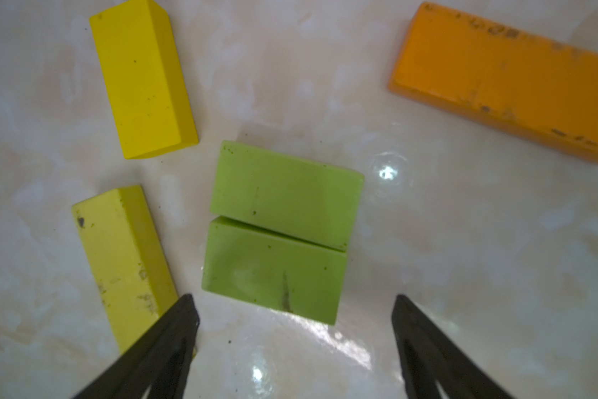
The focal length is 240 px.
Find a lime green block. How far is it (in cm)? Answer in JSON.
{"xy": [275, 271], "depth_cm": 10.2}
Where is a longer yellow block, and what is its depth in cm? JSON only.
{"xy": [113, 221], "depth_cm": 11.2}
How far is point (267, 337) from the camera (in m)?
0.119
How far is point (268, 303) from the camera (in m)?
0.103
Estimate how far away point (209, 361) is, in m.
0.125
